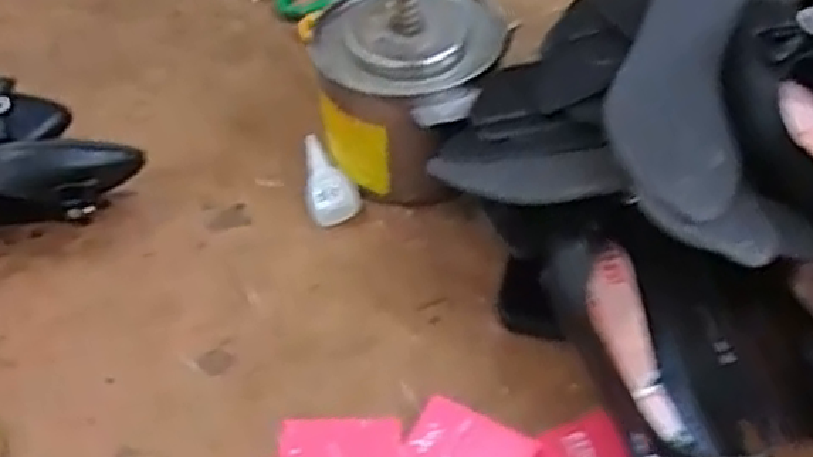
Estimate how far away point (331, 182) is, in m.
0.718
